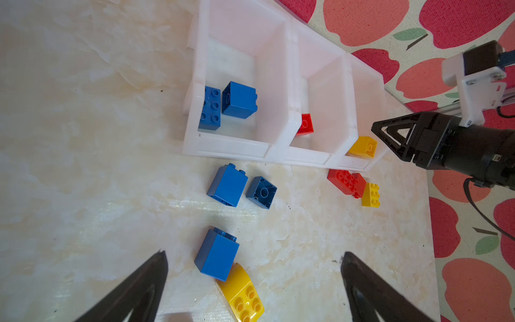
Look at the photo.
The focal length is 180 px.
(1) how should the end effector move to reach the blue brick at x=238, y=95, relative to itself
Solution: 2.0 cm left, 5.0 cm up, 18.1 cm forward
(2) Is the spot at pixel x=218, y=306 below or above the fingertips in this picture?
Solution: below
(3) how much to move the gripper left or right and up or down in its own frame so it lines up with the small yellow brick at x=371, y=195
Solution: 24.6 cm right, 14.8 cm down
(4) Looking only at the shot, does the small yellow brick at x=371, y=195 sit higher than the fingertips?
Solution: yes
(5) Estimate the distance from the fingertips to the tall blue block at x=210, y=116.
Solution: 17.1 cm
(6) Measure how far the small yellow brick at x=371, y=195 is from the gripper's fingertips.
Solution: 37.6 cm
